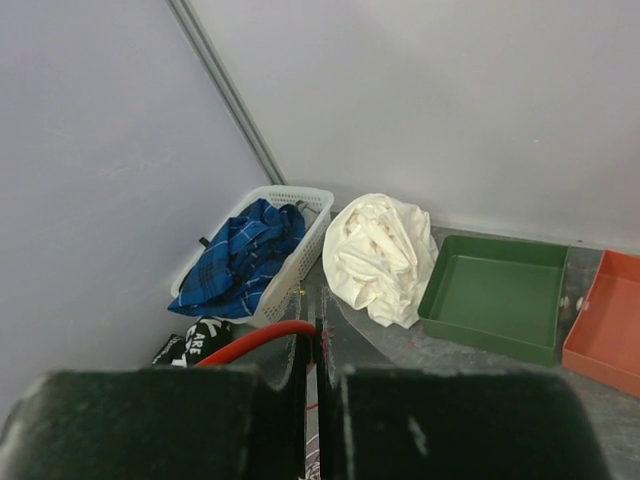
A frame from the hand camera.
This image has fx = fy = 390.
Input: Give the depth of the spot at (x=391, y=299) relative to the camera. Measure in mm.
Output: 681 millimetres.
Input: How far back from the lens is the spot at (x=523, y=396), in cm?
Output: 3.2 centimetres.
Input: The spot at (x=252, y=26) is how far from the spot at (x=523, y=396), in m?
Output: 0.803 metres.
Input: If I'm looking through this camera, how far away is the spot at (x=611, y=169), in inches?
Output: 22.4 inches.
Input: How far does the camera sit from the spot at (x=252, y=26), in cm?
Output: 71.1 centimetres.
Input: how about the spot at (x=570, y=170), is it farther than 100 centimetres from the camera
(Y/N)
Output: N.
